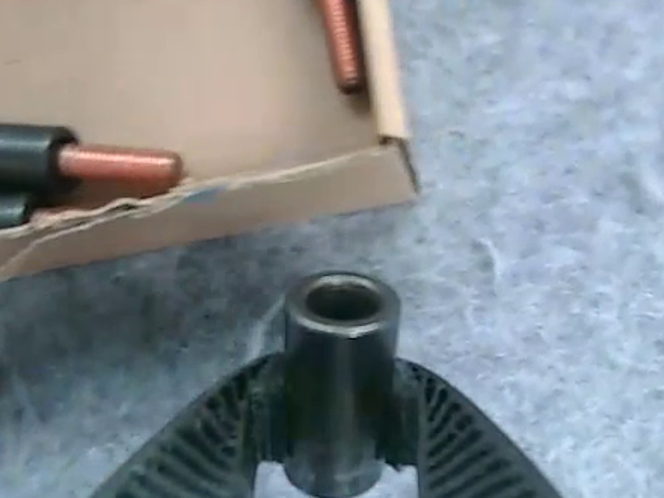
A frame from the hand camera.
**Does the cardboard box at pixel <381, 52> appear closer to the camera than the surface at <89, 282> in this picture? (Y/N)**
Y.

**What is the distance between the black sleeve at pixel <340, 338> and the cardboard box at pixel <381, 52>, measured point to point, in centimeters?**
Approx. 5.9 cm.

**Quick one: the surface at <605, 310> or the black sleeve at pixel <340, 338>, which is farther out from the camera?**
The surface at <605, 310>.

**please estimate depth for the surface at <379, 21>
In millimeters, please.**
Approx. 131 mm.

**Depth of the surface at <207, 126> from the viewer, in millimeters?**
Approx. 190 mm.

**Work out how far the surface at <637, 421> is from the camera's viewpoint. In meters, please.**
Approx. 0.158 m.

